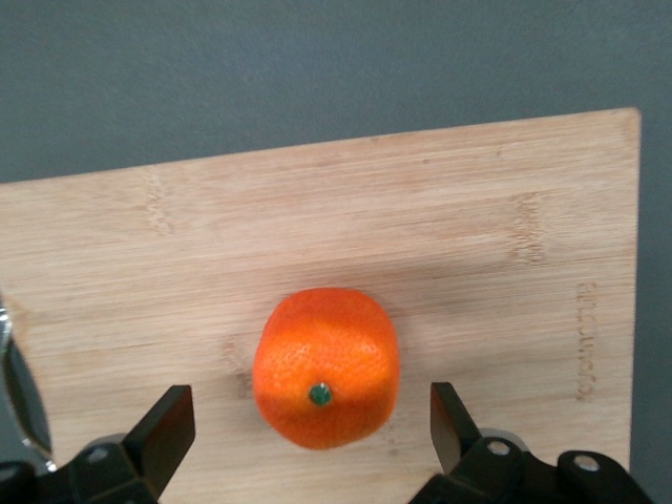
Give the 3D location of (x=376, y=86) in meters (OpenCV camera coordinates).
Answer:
(0.019, -0.085, 0.202)

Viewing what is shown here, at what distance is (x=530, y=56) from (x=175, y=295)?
0.215m

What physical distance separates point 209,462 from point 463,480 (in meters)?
0.185

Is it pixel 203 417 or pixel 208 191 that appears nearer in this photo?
pixel 208 191

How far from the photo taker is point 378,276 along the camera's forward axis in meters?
0.208

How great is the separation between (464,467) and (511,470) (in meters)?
0.011

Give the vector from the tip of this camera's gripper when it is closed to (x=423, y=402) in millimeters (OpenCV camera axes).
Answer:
(56, 18, 57)

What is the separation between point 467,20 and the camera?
19.6 cm

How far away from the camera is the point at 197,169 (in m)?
0.198

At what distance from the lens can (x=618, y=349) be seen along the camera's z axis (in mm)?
216

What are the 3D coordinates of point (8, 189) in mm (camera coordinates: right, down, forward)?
(-163, -33, 200)

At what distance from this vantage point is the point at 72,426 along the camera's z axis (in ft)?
0.737

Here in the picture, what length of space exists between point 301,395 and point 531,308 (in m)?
0.128

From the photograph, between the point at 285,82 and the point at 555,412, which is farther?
the point at 555,412

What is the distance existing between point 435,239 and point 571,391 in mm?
115

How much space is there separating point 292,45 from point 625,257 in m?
0.199

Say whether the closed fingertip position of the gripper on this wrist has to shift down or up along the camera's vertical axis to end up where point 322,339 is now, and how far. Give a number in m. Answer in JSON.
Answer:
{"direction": "up", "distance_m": 0.029}

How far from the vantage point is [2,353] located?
0.225 meters

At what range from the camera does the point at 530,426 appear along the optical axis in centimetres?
22.5

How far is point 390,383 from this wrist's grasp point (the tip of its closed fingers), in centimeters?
3.3

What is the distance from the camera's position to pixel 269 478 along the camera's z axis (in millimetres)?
231

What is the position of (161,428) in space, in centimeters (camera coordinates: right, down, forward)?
(-5.4, 5.3, 12.4)

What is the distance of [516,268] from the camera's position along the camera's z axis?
8.13 inches

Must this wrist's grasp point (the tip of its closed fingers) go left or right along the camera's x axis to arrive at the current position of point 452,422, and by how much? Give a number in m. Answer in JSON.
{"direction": "right", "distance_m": 0.044}
